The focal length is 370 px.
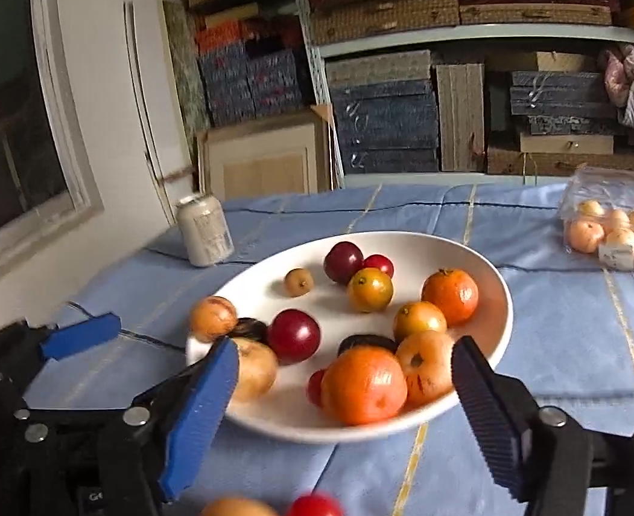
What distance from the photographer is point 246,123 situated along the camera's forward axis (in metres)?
1.458

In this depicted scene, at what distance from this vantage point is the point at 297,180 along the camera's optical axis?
140.4 cm

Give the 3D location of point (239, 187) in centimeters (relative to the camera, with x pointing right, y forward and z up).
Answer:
(-33.1, 152.6, 29.4)

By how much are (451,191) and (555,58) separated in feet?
3.029

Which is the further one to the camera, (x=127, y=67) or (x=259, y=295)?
(x=127, y=67)

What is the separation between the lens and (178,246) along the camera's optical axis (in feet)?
1.868

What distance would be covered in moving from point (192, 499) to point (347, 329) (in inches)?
7.29

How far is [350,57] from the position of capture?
125.7cm

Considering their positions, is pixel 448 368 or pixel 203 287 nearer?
pixel 448 368

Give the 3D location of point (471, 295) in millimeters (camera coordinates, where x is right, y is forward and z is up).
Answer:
(117, 263, -29)

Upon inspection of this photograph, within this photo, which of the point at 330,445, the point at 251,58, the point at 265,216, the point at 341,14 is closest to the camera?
the point at 330,445

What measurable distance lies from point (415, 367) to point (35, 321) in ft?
4.386

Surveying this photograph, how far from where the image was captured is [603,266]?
29.9 centimetres

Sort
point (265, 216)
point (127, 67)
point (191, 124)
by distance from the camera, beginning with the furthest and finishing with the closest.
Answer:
1. point (191, 124)
2. point (127, 67)
3. point (265, 216)

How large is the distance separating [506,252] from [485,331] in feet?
0.524

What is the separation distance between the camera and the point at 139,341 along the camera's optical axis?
0.361 m

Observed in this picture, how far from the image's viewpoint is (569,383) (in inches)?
7.98

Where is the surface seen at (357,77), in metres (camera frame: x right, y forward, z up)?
(0.142, 1.259, 0.672)

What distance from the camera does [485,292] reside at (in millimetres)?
277

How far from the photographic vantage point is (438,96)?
117.5 cm

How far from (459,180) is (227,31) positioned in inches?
47.70

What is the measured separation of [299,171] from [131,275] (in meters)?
0.979

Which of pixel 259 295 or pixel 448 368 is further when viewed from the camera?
pixel 259 295
